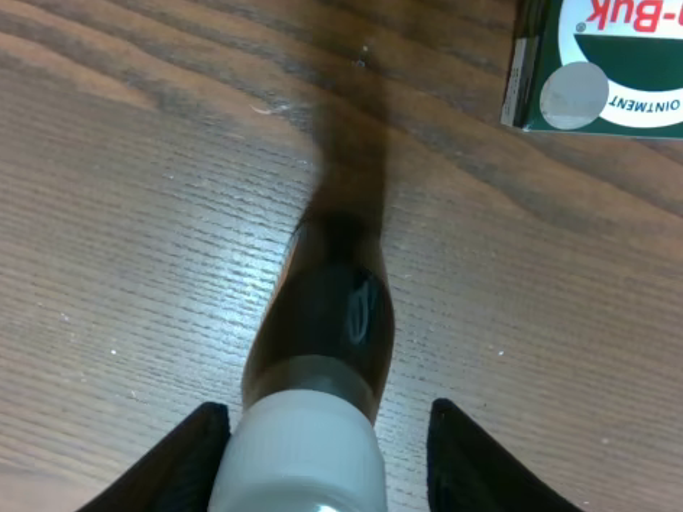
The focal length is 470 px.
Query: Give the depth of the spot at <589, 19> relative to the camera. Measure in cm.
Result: I'd estimate 12.5cm.
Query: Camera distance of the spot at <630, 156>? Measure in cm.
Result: Looks like 16.4cm.
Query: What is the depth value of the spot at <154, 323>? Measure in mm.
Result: 188mm or so.
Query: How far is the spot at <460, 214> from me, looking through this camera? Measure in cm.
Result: Around 17.1cm.
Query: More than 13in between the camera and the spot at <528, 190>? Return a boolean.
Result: false
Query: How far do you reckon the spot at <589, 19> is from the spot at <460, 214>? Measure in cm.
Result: approx 6.9cm
